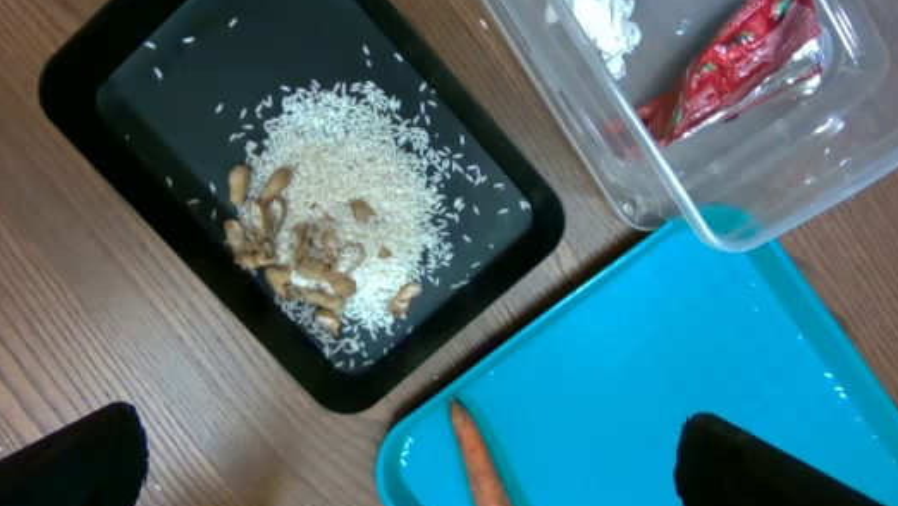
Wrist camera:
The shallow black rectangular tray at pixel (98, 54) is located 33 cm from the end effector's fingertips.
